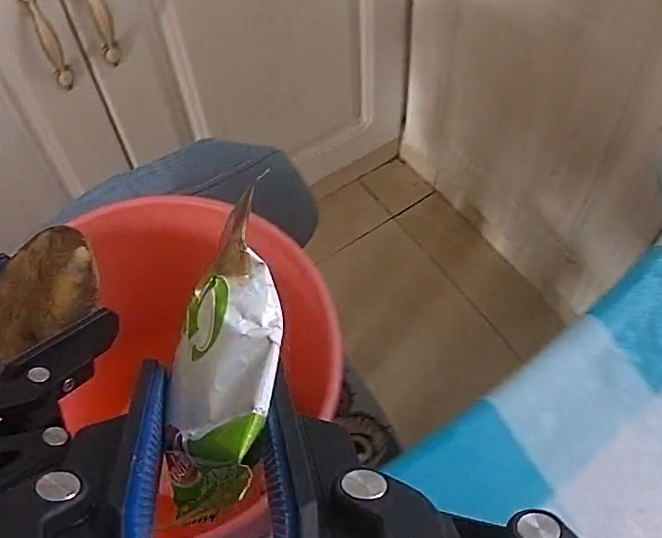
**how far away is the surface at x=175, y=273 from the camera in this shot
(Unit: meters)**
0.364m.

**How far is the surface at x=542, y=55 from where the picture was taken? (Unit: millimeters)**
551mm.

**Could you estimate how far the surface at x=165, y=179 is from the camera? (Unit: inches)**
14.7in.

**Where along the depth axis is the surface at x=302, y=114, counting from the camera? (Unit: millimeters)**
718mm.

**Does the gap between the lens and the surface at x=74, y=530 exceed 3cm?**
Yes.

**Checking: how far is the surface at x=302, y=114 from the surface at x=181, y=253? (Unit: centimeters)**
41.9cm.

